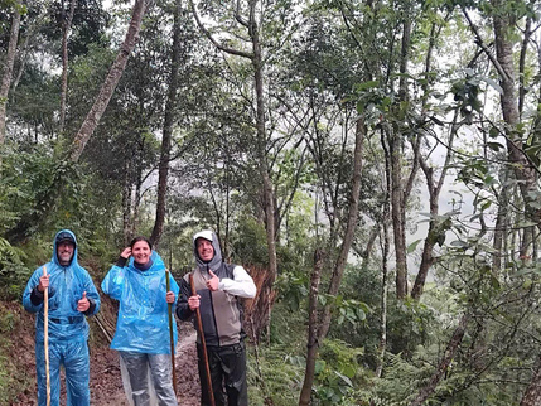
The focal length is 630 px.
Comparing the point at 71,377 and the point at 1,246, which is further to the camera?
the point at 1,246

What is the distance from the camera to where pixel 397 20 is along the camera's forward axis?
39.6 ft

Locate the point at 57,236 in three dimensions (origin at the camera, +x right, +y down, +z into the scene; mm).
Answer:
(-2083, 326, 5981)

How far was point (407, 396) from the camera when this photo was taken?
778 centimetres

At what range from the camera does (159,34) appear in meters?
17.2

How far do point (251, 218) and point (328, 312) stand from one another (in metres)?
16.8

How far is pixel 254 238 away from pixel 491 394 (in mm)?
14336

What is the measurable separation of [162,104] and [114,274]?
12.3 m

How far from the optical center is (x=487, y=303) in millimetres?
6264

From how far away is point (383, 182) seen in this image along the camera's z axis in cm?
2179

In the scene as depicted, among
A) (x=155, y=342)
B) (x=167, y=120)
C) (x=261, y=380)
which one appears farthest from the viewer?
(x=167, y=120)

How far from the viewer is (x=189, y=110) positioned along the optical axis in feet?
58.9

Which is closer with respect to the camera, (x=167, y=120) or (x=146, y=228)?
(x=167, y=120)

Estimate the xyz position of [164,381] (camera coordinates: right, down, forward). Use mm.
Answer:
(-997, 1675, 5806)

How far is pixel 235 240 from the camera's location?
21392mm

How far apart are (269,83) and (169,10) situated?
11.6 ft

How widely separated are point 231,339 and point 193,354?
7.15 metres

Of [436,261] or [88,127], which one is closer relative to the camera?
[436,261]

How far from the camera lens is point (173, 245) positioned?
80.5 feet

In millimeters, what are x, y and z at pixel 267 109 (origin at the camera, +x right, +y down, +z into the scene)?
(-98, -2840, 19089)

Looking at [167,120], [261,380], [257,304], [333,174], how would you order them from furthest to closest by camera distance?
[333,174] > [167,120] > [257,304] > [261,380]

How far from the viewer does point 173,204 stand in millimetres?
23080

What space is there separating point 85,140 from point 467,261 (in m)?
6.41
